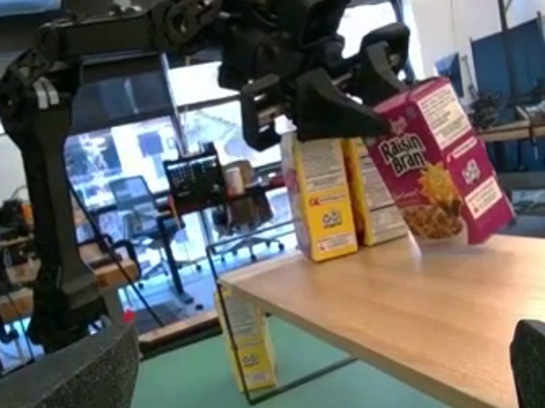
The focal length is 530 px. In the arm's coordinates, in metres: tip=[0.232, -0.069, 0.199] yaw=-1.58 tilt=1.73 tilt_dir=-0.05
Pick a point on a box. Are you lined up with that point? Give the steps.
Box: pixel (436, 163)
Where the gripper would land if it went straight down: below the image
Gap right in the image ~ 0.103 m
Gap up in the image ~ 0.289 m
Image right, in the arm's axes = (cos(yaw), sin(yaw)) = (cos(-1.58), sin(-1.58)) = (-0.009, -1.000)
Image up, in the arm's axes = (-sin(yaw), cos(yaw)) = (1.000, -0.009)
Move = gap right * image right + gap up * image up = 0.103 * (-0.009, -1.000) + 0.289 * (1.000, -0.009) = (0.288, -0.106) m
Target = tip + move = (0.232, -0.069) + (0.288, -0.106) = (0.520, -0.175) m
Length of the move = sqrt(0.288**2 + (-0.106)**2) = 0.307 m
Lined up (within 0.02 m)? 0.307 >= 0.02, so no
